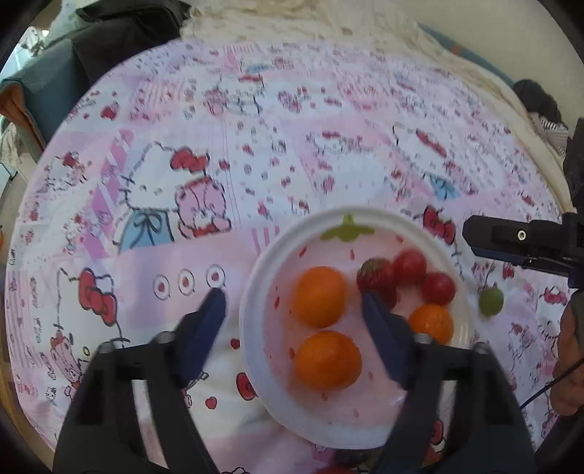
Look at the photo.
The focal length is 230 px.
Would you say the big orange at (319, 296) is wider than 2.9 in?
No
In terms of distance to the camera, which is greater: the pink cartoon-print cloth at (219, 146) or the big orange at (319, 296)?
pink cartoon-print cloth
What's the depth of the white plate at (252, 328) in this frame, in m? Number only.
0.134
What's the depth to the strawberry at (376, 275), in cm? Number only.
16.0
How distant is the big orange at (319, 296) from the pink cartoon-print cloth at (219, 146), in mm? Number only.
179
